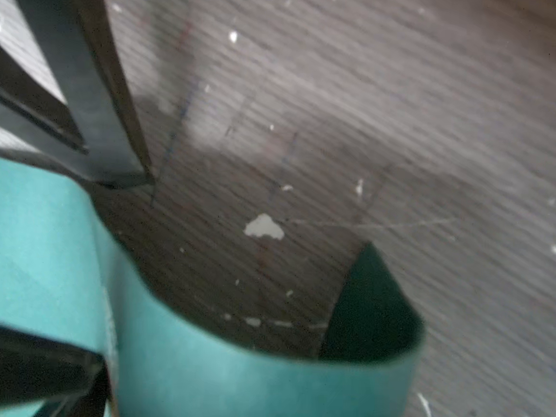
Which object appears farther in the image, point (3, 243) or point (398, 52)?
point (3, 243)

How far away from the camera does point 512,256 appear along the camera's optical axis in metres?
0.088

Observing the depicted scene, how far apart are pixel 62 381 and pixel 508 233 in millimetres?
100

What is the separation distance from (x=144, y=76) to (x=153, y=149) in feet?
0.065

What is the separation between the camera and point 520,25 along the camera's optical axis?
0.252 feet

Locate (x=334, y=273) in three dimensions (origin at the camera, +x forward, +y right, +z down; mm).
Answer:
(94, 15, 16)

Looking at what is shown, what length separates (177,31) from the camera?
0.084m

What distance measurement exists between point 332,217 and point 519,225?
41 millimetres

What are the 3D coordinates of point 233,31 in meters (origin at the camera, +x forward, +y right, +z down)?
(0.082, -0.012, -0.044)

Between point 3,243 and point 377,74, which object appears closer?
point 377,74

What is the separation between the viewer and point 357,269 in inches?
3.63

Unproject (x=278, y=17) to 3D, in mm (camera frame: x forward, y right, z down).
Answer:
(81, 0, -45)

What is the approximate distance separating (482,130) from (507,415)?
6.9 centimetres

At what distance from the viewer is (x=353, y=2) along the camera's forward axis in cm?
7.9

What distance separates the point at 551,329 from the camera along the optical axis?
0.298ft

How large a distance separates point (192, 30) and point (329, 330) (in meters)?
0.087

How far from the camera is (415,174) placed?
8.6 centimetres

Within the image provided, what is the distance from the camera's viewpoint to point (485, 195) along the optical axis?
0.280ft

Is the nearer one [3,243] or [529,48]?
[529,48]

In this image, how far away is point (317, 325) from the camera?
99 mm
